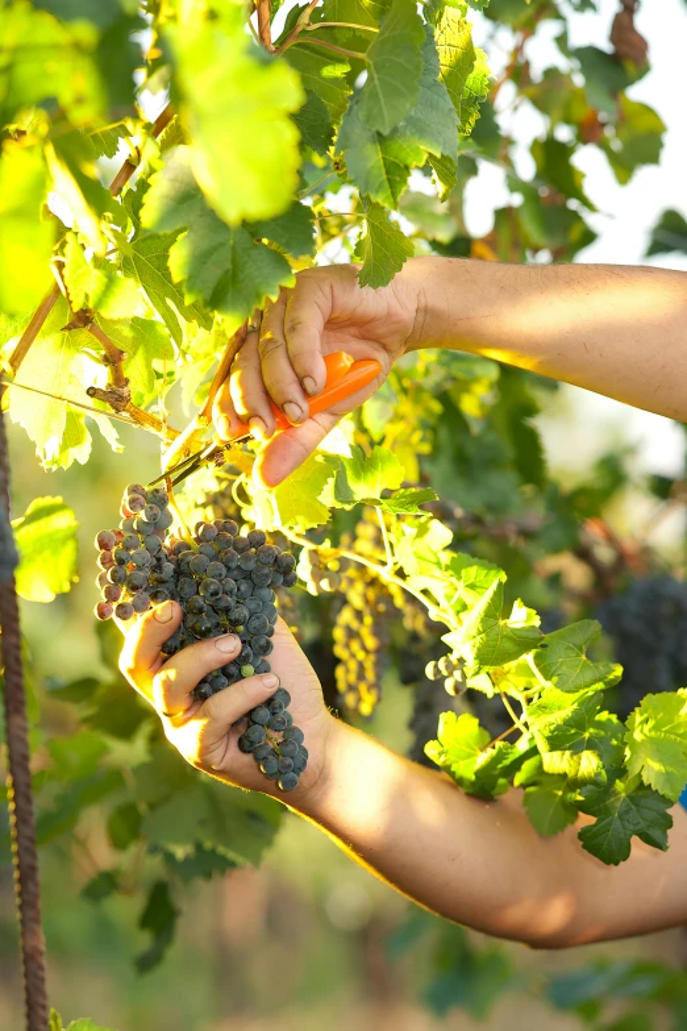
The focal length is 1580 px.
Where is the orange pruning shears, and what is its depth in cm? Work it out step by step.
Position in the image: (330, 395)
Edges: (149, 485), (375, 361)
Apparent size = sqrt((375 - 149)^2 + (485 - 361)^2) = 258 px
Physical size ≈ 17.0 cm
Depth = focal length * physical size / apparent size = 1580 * 17.0 / 258 = 104.1 cm
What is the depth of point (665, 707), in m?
1.097
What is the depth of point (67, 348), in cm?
106.8
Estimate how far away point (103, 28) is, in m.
0.735
